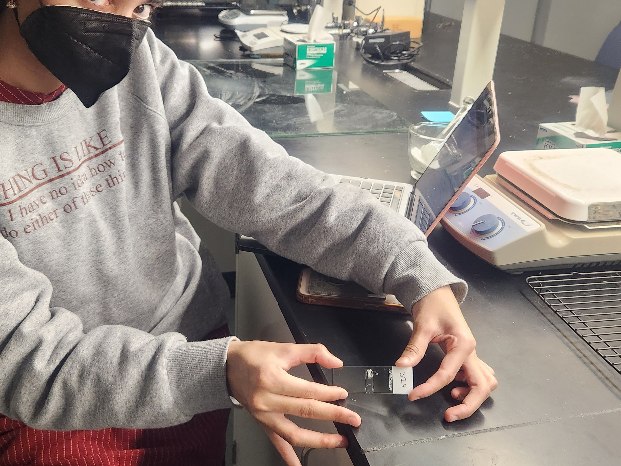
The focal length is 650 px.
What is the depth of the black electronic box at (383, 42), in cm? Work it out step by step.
Endpoints: (361, 44), (410, 44)
Physical size ~ 16.3 cm
Size in pixels = 410 - 361 = 49 px
Depth = focal length * physical size / size in pixels = 650 * 16.3 / 49 = 216.2 cm
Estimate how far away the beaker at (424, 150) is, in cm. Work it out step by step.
Endpoints: (424, 121), (418, 178)
Physical size ~ 10.2 cm
Size in pixels = sqrt((424 - 418)**2 + (178 - 121)**2) = 57 px
Depth = focal length * physical size / size in pixels = 650 * 10.2 / 57 = 116.3 cm
